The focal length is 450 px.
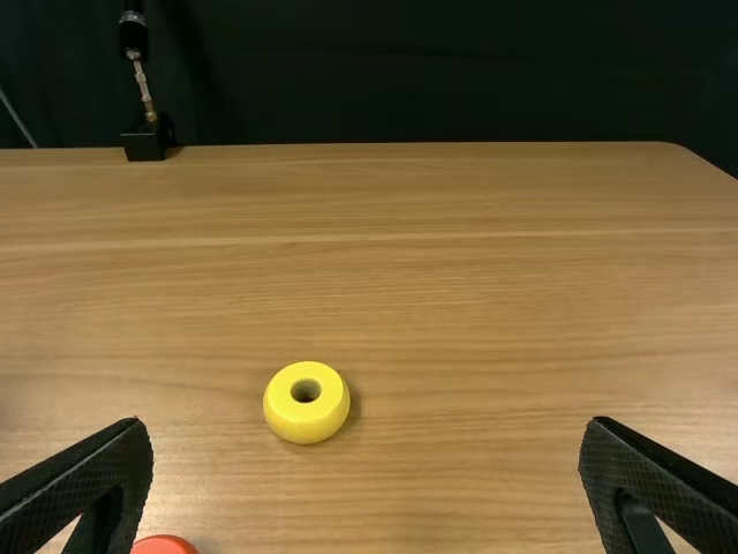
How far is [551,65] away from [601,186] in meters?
0.22

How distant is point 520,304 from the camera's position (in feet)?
1.12

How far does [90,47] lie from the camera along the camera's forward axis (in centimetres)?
60.7

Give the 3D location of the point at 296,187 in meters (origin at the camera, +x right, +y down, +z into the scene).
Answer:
(-0.071, -0.101, 0.494)

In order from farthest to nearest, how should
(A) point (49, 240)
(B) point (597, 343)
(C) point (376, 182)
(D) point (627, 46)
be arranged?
(D) point (627, 46)
(C) point (376, 182)
(A) point (49, 240)
(B) point (597, 343)

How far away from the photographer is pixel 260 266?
1.242 feet

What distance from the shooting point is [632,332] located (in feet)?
1.03

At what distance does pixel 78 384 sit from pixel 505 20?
2.052 feet

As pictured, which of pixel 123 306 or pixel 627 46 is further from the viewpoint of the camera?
pixel 627 46

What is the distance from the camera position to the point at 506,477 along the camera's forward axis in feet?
0.76

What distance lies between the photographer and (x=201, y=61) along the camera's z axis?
63.0cm

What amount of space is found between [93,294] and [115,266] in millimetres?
38

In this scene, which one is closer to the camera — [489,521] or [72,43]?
[489,521]

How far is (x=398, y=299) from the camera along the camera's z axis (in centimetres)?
34.4

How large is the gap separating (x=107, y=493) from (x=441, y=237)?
36.2cm

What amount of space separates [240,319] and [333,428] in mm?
123

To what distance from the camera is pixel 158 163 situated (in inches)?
21.45

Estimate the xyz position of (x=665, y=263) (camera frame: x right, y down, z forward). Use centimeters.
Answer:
(26.2, -1.3, 38.2)

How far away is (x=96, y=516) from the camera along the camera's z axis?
0.271ft

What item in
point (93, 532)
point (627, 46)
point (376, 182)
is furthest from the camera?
point (627, 46)

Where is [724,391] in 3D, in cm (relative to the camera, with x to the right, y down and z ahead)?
(22.6, 7.0, 27.5)

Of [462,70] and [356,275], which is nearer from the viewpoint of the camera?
[356,275]

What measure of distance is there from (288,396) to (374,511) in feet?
0.24
